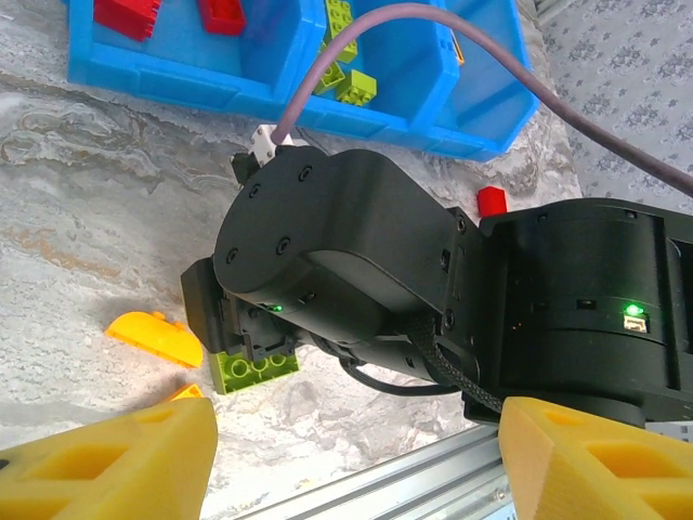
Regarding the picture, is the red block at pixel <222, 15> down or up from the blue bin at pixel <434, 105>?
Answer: up
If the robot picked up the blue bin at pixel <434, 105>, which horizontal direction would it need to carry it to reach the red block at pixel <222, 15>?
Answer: left
